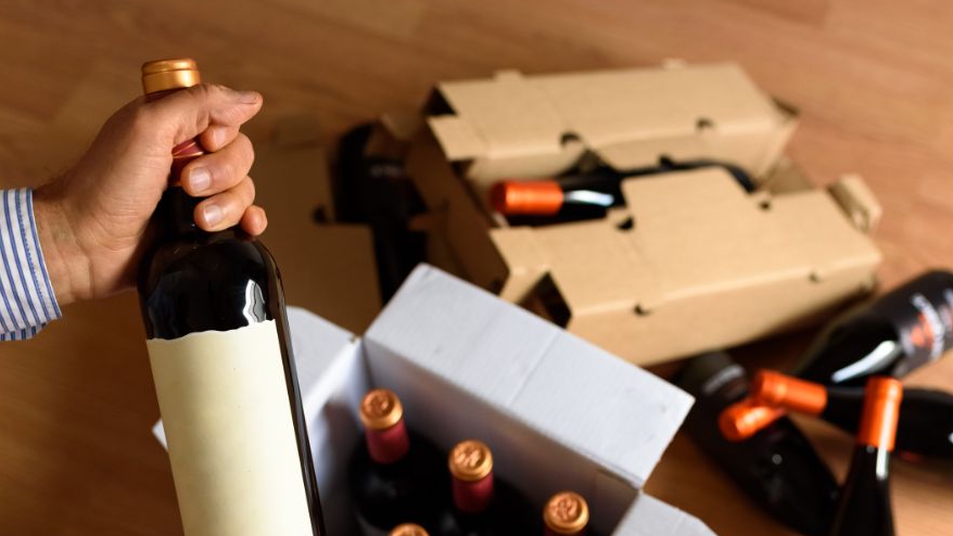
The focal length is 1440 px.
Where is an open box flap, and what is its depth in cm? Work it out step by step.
Pixel: (611, 119)
Endpoints: (429, 123), (793, 114)
Span in the image = √((793 − 429)² + (123 − 114)²) = 364 px
Physical span ≈ 28.7 cm
Depth = focal length × physical span / span in the image = 1440 × 28.7 / 364 = 113.5 cm
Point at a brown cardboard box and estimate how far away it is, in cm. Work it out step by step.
Pixel: (664, 222)
Endpoints: (407, 153), (876, 264)
Span in the image = √((876 − 407)² + (264 − 153)²) = 482 px
Physical span ≈ 36.8 cm
Depth = focal length × physical span / span in the image = 1440 × 36.8 / 482 = 109.9 cm
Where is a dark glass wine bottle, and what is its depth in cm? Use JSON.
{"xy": [227, 394], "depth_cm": 72.8}
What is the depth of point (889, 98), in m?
1.32
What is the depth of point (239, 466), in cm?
72.8
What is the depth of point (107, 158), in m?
0.82
